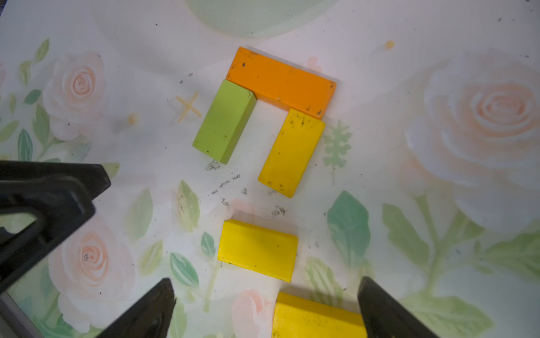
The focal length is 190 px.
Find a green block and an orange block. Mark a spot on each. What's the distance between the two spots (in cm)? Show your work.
Green block: pixel (233, 103), depth: about 15.3 cm
Orange block: pixel (282, 85), depth: about 14.7 cm
Gap across the image: about 4.1 cm
Depth gap = 15.3 - 14.7 = 0.6 cm
Total distance = sqrt(gap across the image^2 + depth gap^2) = sqrt(4.1^2 + 0.6^2) = 4.1 cm
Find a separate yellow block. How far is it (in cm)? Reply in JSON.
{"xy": [304, 318], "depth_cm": 13.5}
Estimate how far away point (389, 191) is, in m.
0.14
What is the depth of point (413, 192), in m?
0.14
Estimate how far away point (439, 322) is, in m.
0.13
